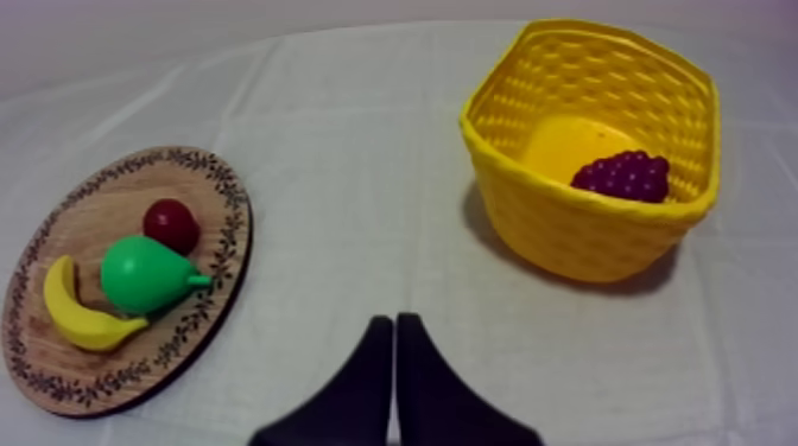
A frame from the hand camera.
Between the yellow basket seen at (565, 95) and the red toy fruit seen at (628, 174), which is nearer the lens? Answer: the red toy fruit
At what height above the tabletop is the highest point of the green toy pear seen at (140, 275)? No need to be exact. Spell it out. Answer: six centimetres
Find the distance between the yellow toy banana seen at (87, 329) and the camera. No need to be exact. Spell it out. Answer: thirty centimetres
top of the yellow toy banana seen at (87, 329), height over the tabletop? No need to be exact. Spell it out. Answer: three centimetres
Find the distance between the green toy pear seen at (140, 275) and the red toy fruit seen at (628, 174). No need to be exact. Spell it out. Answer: thirty-nine centimetres
